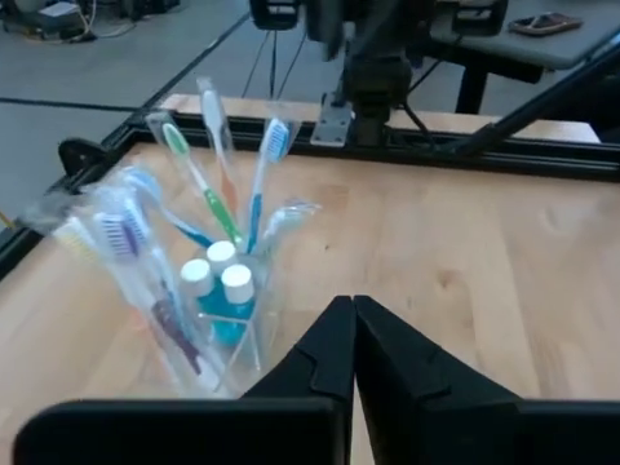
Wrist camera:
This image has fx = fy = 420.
What's the z-distance of pixel [506, 320] from the camera? Roughly 391 millimeters.
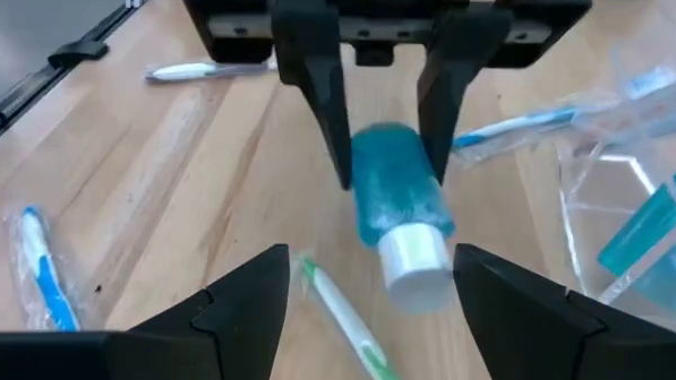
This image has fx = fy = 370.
What's the z-distance of pixel [563, 124] from the camera? Roughly 276 millimeters.
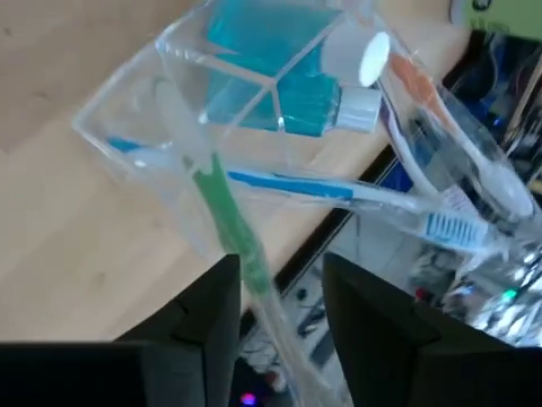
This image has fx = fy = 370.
What's the z-distance of pixel [76, 331] from the camera? Roughly 225 millimeters.
